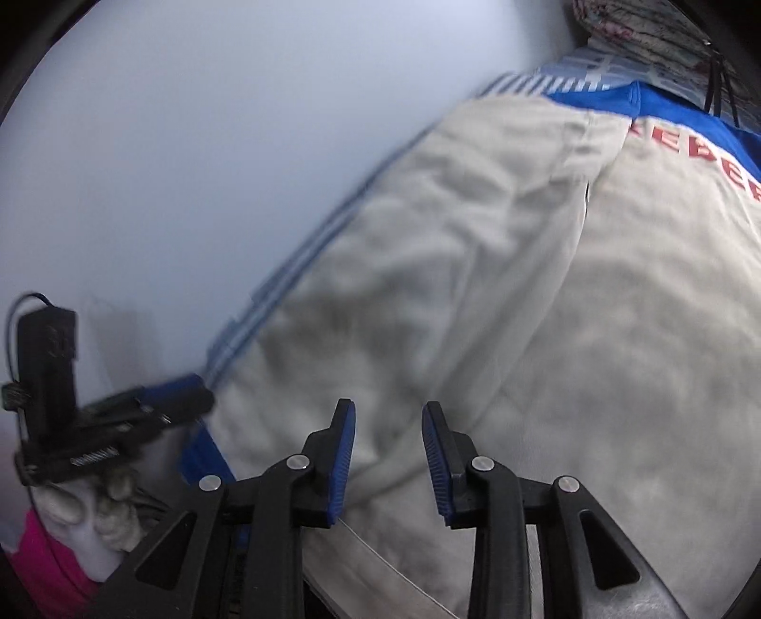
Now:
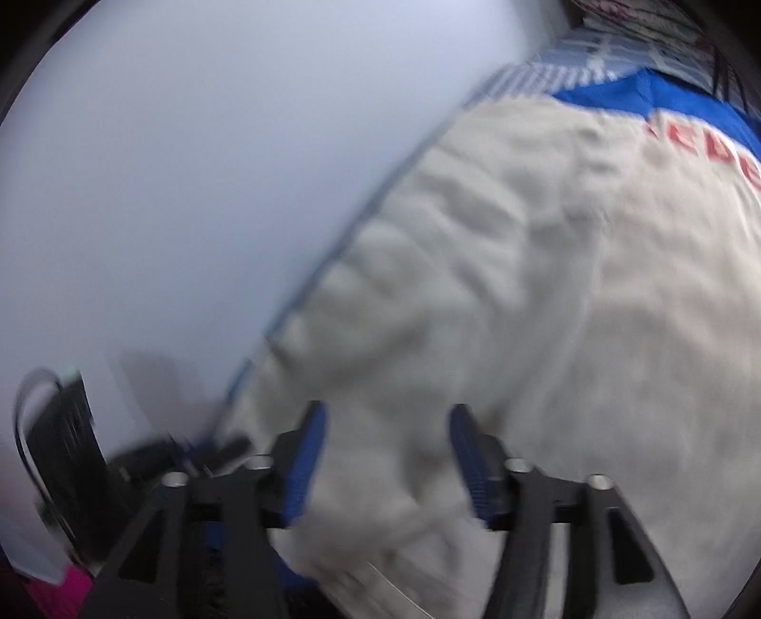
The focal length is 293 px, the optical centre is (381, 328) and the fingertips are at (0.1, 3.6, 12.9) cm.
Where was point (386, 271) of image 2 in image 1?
[381, 230]
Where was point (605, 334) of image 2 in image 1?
[586, 282]
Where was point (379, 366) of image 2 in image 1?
[369, 308]
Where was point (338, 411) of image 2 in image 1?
[323, 361]
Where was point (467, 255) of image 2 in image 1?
[457, 215]
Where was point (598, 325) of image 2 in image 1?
[579, 275]
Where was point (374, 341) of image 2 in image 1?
[366, 289]
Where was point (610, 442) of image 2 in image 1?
[600, 378]
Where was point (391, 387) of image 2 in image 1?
[378, 328]
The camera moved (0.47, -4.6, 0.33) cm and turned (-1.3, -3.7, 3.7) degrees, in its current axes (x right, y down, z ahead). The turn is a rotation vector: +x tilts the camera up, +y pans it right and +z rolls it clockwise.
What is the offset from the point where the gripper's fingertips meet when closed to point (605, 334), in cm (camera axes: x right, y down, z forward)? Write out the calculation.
In image 1: (586, 282)
Lens distortion: too large to triangulate
Depth ≈ 14.7 cm
Right of the camera ≈ 14.3 cm
Down from the camera ≈ 0.4 cm
From the fingertips = (right, down, depth) - fingertips = (14.3, 0.4, 14.7) - (0.1, 3.6, 12.9) = (14.2, -3.2, 1.8) cm
Would the fingertips close on that exact spot? no
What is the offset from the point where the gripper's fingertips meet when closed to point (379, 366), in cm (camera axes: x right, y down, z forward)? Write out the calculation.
In image 1: (369, 308)
Lens distortion: small
With the camera's turn undone = (369, 308) rotated by (1.3, 3.7, -3.7) degrees = (386, 302)
Disparity in y = 302 - 366 = -64 px
Pixels from centre = 302 - 328 = -26 px
Depth = (focal length × move down - pixels from centre × move ahead) / disparity = (293 × (-4.6) - (-26) × 0.33) / (-64) = (-1347.8 - (-8.58)) / (-64) = -1339.22 / (-64) = 20.9 cm
Right of the camera = (x - centre x) × depth / focal length = (379 - 381) × 20.9 / 293 = -0.1 cm
Down from the camera = (y - centre y) × depth / focal length = (366 - 328) × 20.9 / 293 = 2.7 cm
From the fingertips = (right, down, depth) - fingertips = (-0.1, 2.7, 20.9) - (0.1, 3.6, 12.9) = (-0.2, -0.9, 8.0) cm
Would the fingertips close on that exact spot? no
